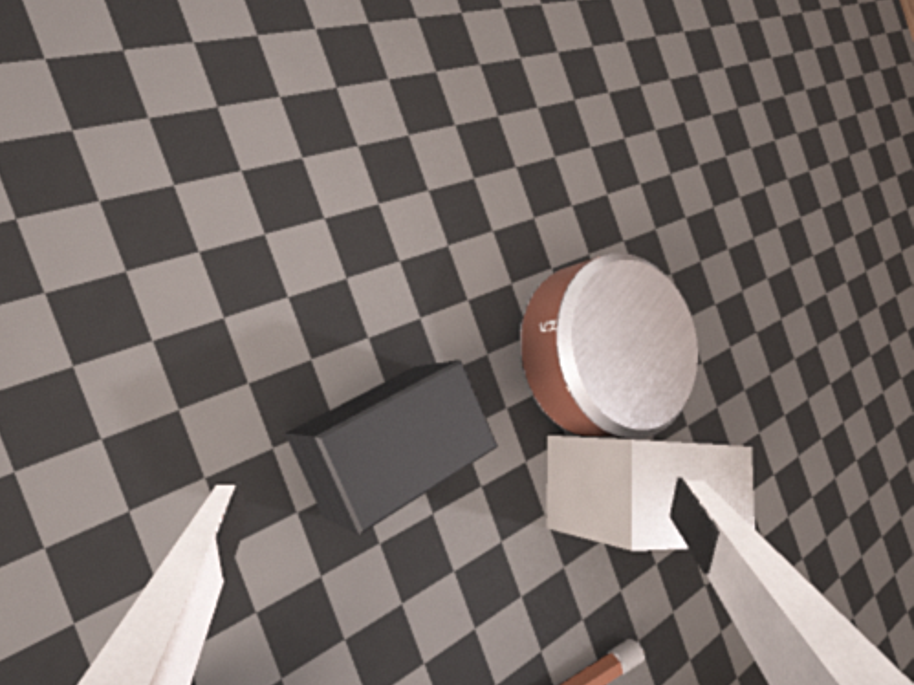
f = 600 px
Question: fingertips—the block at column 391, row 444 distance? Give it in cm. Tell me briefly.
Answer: The block at column 391, row 444 is 9.9 centimeters away.

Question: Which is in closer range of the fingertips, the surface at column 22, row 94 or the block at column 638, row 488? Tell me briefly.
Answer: Closer one's the block at column 638, row 488.

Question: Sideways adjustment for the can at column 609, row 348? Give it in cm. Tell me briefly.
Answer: For the can at column 609, row 348: 8.1 centimeters right.

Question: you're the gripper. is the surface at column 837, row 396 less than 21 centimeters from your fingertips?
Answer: No.

